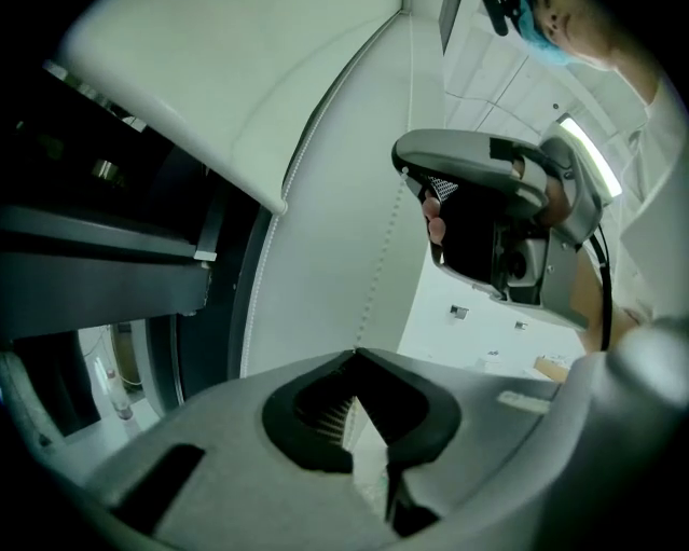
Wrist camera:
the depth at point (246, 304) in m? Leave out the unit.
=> 0.21
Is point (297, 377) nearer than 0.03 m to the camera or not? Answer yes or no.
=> No.
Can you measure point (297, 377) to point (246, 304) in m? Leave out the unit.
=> 0.18
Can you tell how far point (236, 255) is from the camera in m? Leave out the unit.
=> 0.19
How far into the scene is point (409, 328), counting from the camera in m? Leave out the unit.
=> 1.62
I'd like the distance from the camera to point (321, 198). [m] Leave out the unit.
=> 0.22
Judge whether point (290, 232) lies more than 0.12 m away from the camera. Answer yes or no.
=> Yes.
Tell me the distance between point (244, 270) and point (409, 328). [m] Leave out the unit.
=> 1.74
